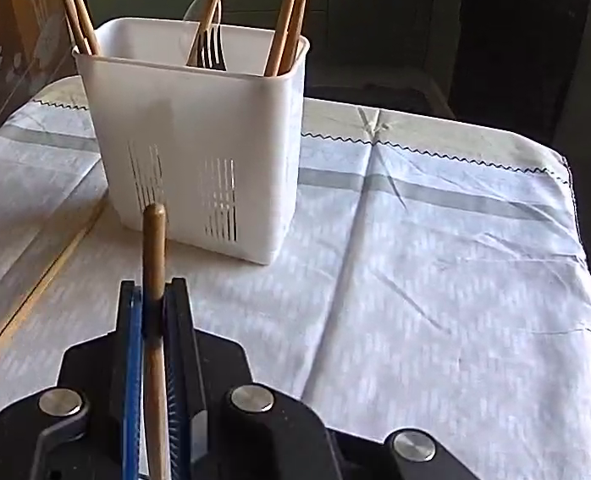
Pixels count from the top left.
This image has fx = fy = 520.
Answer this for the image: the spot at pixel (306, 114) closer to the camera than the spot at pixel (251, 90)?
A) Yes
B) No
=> B) No
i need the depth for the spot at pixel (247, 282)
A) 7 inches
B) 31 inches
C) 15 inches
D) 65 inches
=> C) 15 inches
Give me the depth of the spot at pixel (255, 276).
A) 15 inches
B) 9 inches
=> A) 15 inches
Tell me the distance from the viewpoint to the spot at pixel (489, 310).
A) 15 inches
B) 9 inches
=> A) 15 inches
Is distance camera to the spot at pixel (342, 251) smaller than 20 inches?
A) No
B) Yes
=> B) Yes
